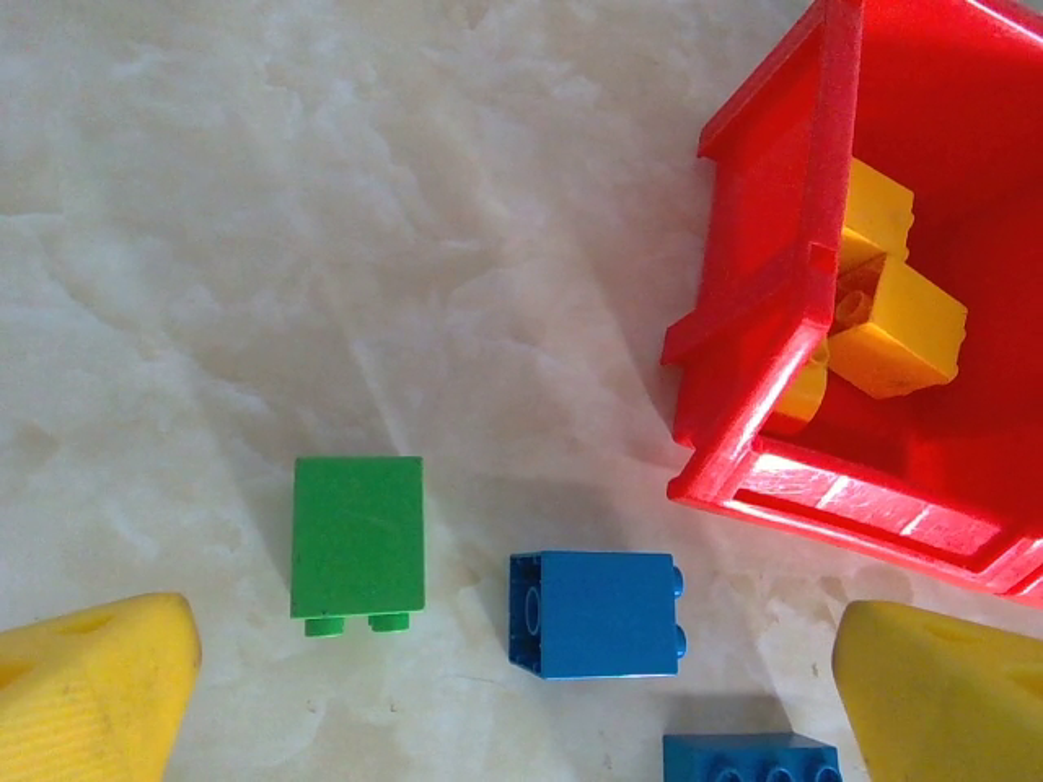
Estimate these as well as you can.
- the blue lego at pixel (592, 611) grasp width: 0.031 m
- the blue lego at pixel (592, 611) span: 0.048 m
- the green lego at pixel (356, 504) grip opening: 0.031 m
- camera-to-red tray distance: 0.229 m
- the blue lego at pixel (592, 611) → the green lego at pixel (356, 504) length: 0.067 m
